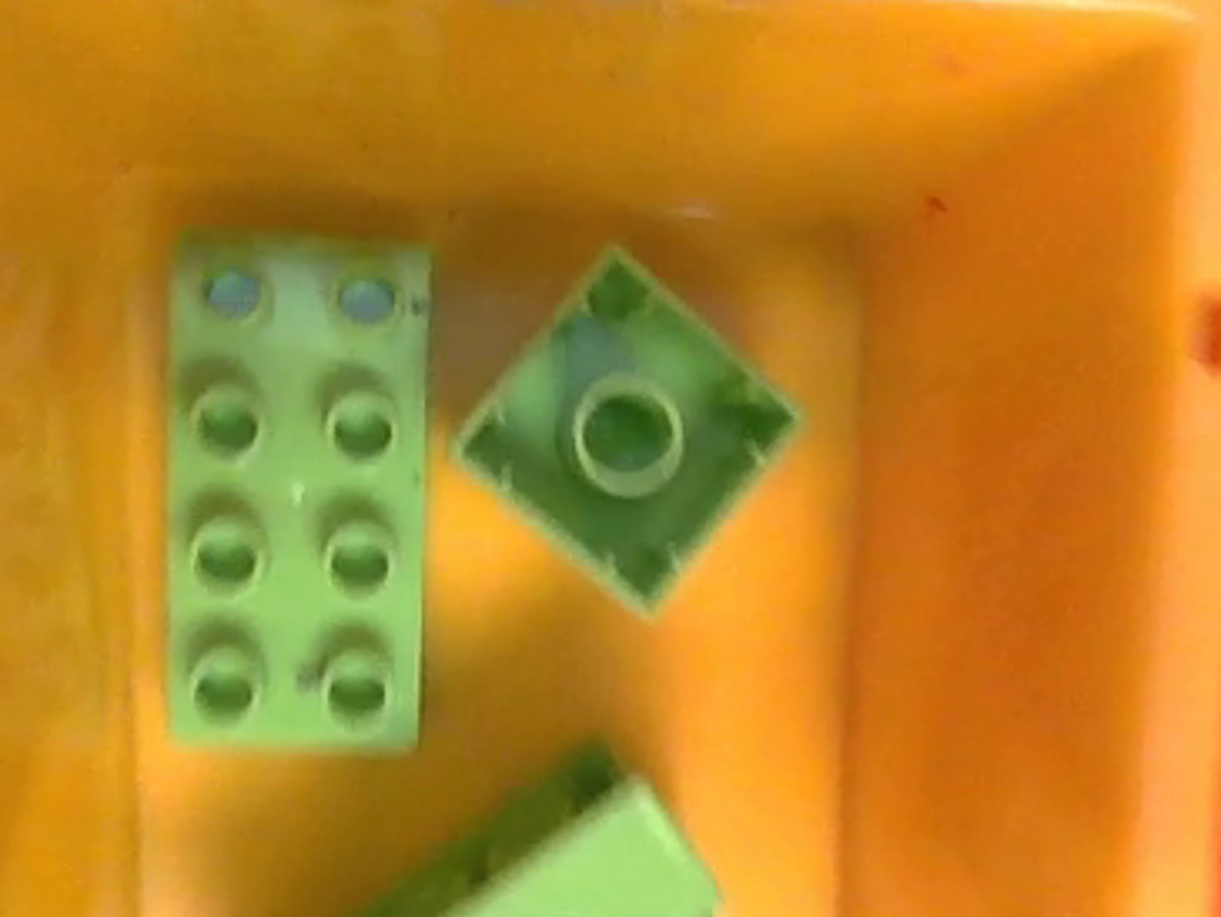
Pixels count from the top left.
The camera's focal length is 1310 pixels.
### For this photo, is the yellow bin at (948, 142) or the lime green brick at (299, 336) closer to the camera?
yellow bin

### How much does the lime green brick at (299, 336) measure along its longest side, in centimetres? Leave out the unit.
6.3

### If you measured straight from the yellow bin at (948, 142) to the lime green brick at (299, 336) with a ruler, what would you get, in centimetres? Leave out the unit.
7.8

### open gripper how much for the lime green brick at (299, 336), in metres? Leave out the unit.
0.031

